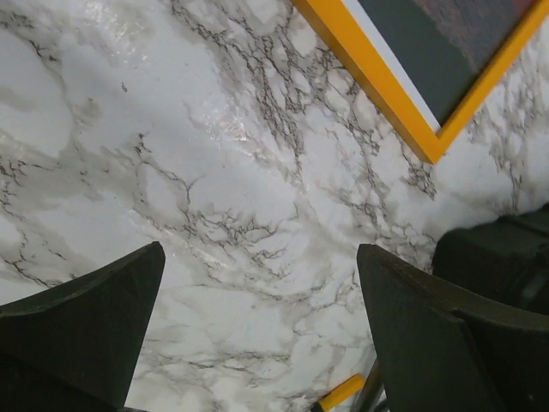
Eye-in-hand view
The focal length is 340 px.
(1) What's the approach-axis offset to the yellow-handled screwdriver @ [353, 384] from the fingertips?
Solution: roughly 3.4 cm
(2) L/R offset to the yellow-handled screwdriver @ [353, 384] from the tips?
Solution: right by 11.7 cm
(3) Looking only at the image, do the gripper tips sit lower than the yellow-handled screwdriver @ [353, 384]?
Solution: no
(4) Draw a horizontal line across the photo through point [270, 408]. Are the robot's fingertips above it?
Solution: yes
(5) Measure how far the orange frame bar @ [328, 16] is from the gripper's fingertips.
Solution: roughly 19.4 cm
